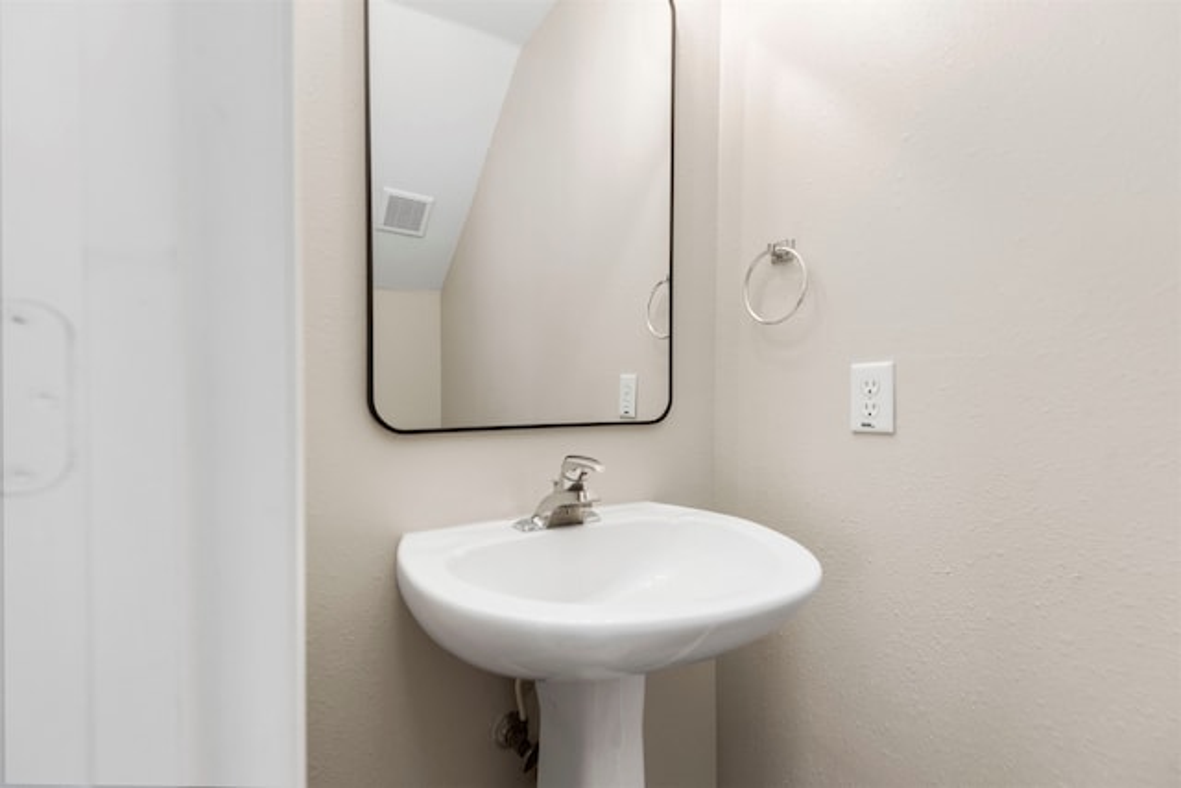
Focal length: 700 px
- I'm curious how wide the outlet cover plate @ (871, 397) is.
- The width of the outlet cover plate @ (871, 397) is 6.6 cm.
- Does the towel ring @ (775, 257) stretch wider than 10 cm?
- Yep
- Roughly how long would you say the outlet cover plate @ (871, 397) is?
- The actual length of the outlet cover plate @ (871, 397) is close to 10.6 cm.
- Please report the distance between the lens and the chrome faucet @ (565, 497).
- Seen from the camera, the chrome faucet @ (565, 497) lies at a depth of 110.6 cm.
